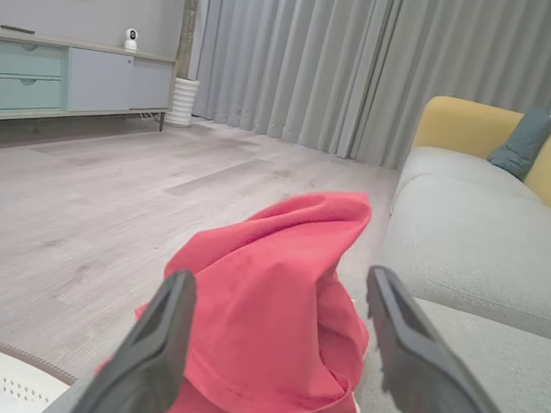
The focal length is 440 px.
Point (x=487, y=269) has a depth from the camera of 0.75 metres.
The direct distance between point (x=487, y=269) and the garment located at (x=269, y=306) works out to 0.62 metres.
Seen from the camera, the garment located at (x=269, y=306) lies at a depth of 0.26 metres.
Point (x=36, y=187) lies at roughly 1.65 metres from the camera.
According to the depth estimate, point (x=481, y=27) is 3.47 metres from the camera.
